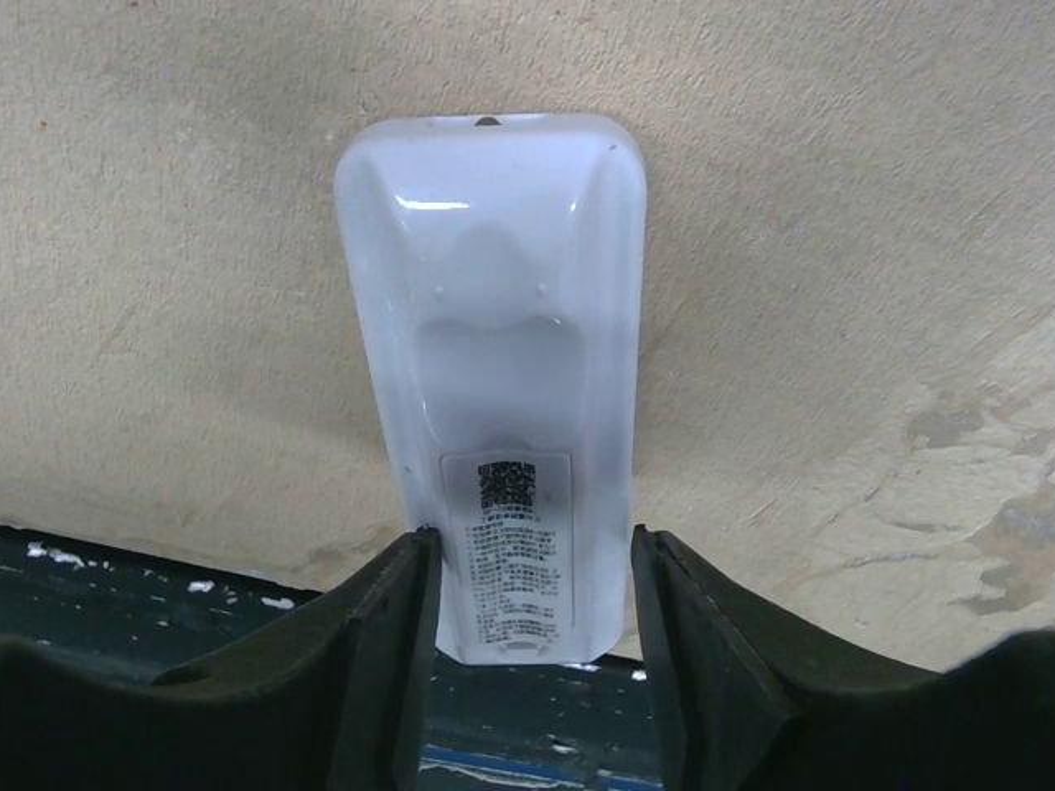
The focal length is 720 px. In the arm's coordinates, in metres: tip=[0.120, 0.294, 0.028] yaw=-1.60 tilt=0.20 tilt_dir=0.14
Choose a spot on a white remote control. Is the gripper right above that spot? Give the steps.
White remote control: pixel (513, 365)
Spot straight below the gripper: (539, 532)
Error right in the picture: about -0.004 m
Error up in the picture: about 0.043 m
Picture right, in the arm's axes = (cos(yaw), sin(yaw)) = (cos(-1.60), sin(-1.60)) = (-0.029, -1.000)
Picture up, in the arm's axes = (-sin(yaw), cos(yaw)) = (1.000, -0.029)
Move = error right * picture right + error up * picture up = -0.004 * (-0.029, -1.000) + 0.043 * (1.000, -0.029) = (0.043, 0.003) m
Target = tip + move = (0.120, 0.294) + (0.043, 0.003) = (0.163, 0.297) m
Distance to move = sqrt(0.043^2 + 0.003^2) = 0.043 m
Lined up (within 0.02 m)? 0.043 >= 0.02, so no
